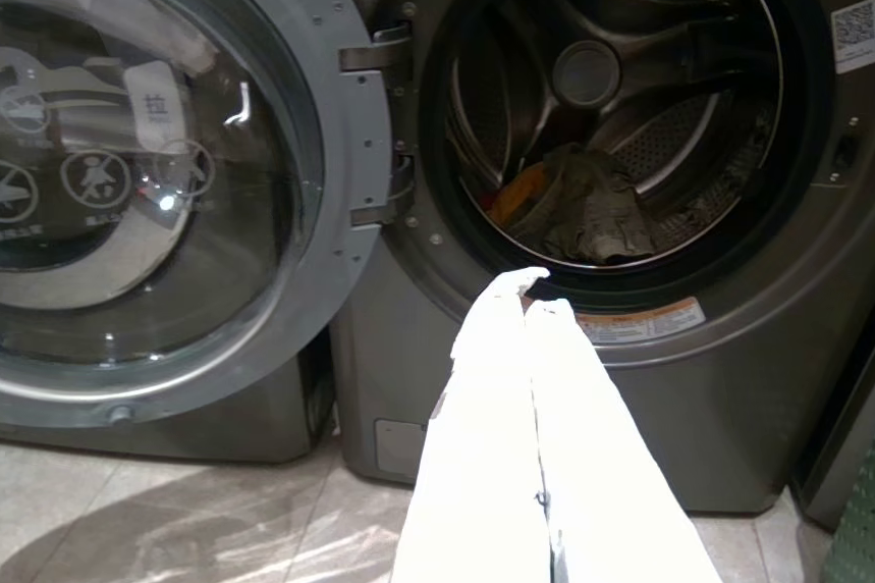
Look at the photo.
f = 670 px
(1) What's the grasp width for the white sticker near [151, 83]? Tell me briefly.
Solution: Around 4.1 centimeters across.
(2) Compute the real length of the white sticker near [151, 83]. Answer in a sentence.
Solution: It's 7.1 centimeters long.
